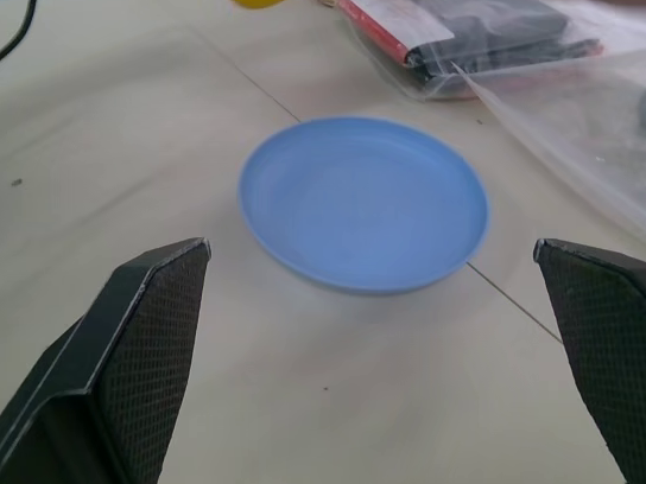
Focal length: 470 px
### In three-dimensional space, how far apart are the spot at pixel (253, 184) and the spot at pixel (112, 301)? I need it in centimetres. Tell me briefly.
31.6 centimetres or so.

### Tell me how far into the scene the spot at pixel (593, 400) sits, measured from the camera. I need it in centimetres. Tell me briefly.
Approximately 8.4 centimetres.

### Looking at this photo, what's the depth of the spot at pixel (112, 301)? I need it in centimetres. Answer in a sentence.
That's 6.7 centimetres.

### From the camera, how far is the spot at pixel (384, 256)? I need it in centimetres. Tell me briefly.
Roughly 33.9 centimetres from the viewpoint.

